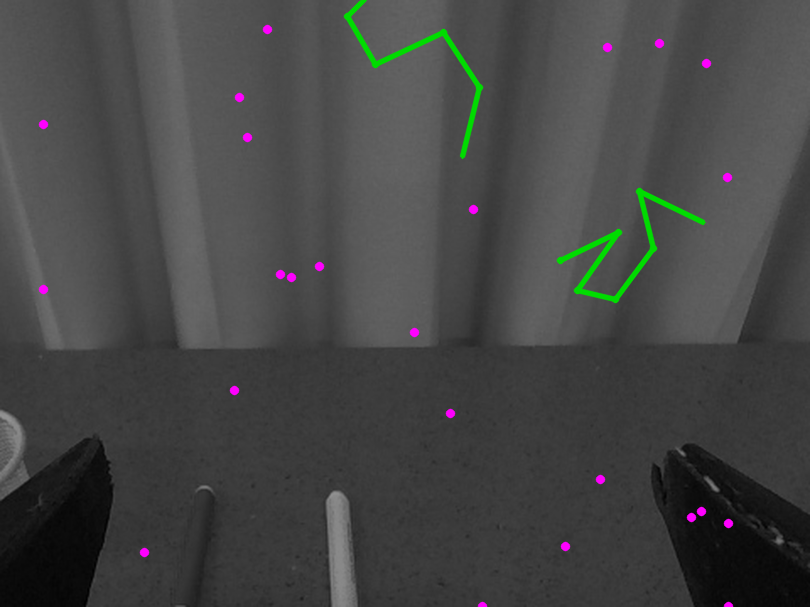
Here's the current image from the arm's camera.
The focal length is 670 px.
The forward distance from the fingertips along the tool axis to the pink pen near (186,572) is 19 centimetres.
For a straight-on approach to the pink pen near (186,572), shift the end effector 9 centimetres left and 27 centimetres down.
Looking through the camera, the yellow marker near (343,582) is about 40 centimetres away.
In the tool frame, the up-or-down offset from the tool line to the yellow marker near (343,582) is 27 centimetres down.
